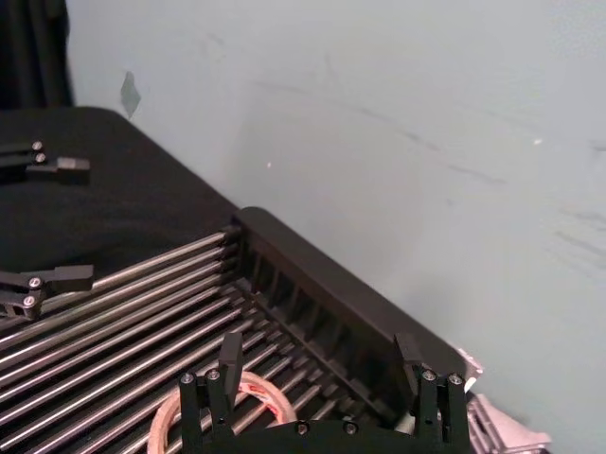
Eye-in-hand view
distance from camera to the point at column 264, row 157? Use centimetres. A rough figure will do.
45 centimetres.

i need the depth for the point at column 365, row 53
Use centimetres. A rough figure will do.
32 centimetres.

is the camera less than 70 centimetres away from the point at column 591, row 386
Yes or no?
Yes.

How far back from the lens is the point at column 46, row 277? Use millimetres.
196 millimetres.

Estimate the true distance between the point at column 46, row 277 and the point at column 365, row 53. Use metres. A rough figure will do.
0.29 metres.

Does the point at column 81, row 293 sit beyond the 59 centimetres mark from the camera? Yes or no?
No.

